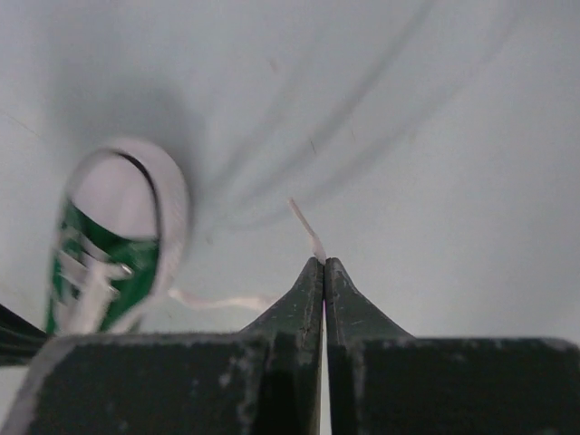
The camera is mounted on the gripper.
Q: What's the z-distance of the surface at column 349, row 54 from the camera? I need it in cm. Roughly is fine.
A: Depth: 25 centimeters.
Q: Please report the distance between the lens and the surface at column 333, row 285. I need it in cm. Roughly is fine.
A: Roughly 11 centimeters.
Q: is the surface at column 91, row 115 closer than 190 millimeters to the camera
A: No
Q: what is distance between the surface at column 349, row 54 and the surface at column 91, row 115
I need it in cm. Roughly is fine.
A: approx 20 centimeters
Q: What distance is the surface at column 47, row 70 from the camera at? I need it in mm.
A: I'd say 303 millimeters.
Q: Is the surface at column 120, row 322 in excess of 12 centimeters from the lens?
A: Yes
